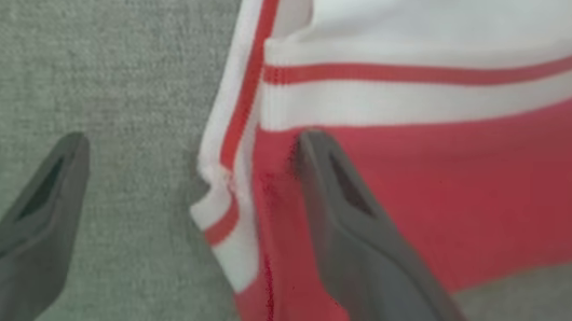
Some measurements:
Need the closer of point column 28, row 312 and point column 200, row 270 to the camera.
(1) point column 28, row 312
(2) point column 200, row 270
1
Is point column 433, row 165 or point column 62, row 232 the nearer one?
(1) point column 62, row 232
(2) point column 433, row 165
1
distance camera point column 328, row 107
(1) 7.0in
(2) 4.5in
2
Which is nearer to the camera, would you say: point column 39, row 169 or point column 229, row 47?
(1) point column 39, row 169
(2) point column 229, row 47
1
